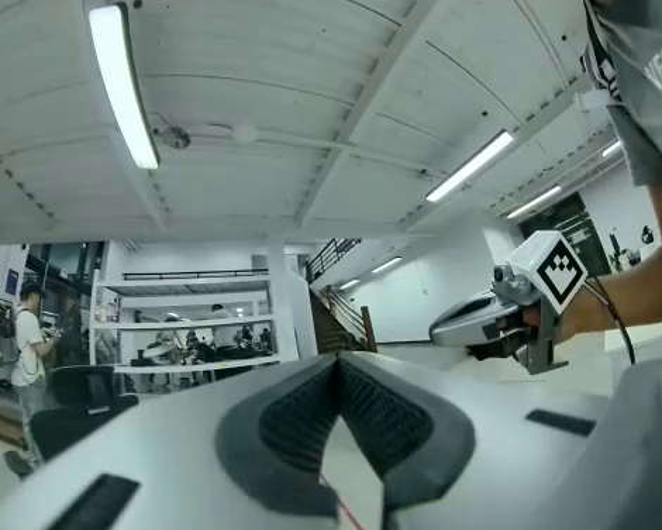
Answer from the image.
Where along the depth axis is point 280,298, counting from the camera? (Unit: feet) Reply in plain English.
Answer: In this image, the depth of point 280,298 is roughly 9.1 feet.
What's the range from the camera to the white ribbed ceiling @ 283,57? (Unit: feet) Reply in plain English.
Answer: The depth of the white ribbed ceiling @ 283,57 is 3.6 feet.
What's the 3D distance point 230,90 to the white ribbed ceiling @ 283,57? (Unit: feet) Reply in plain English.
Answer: Measured in 3D, the distance from point 230,90 to the white ribbed ceiling @ 283,57 is 1.6 feet.
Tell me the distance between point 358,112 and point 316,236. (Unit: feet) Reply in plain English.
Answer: The distance from point 358,112 to point 316,236 is 7.1 feet.
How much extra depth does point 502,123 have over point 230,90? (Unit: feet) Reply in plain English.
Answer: Point 502,123 is farther from the camera than point 230,90 by 2.5 feet.
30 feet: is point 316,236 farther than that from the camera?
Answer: no
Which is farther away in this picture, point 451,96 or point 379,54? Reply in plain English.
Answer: Given point 451,96 and point 379,54, the farther one from the lens is point 451,96.
